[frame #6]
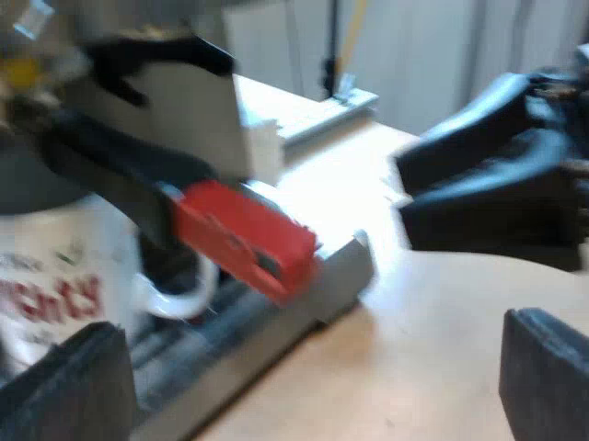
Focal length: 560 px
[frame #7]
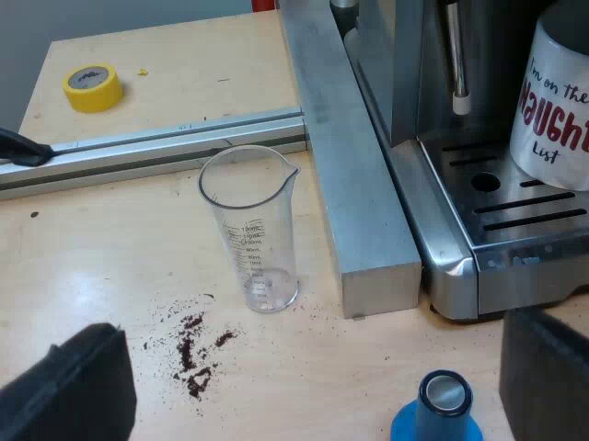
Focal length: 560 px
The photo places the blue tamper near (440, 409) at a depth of 10 inches.
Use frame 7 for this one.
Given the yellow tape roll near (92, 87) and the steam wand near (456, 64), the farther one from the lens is the yellow tape roll.
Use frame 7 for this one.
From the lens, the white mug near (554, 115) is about 13 inches away.
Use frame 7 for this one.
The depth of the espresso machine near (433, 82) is 15 inches.
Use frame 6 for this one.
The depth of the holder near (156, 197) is 7 inches.
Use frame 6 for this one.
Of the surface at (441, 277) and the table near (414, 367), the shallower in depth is the table near (414, 367).
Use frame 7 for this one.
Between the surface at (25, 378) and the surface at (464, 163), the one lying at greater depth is the surface at (464, 163).
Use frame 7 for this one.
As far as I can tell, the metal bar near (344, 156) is 17 inches from the camera.
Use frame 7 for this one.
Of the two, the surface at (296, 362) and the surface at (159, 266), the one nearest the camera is the surface at (296, 362).
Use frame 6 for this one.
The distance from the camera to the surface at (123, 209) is 8 inches.
